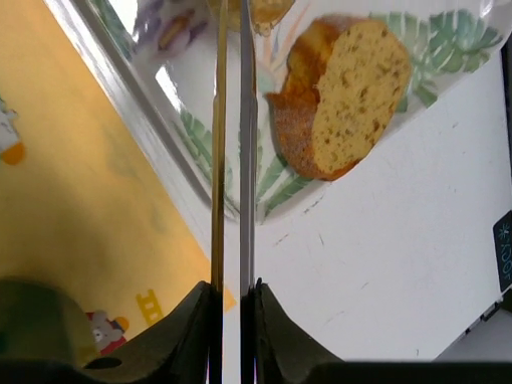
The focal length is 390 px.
More than 100 millimetres wide: is that true of the bread slice near column 337, row 100?
Answer: no
How far away does the bread slice near column 337, row 100 sit from the point where this was shot? Reply in plain English.
Answer: Depth: 250 millimetres.
Work out how far the plate near column 166, row 37 is from the camera's viewpoint. Reply in plain English.
Answer: Looks like 217 millimetres.
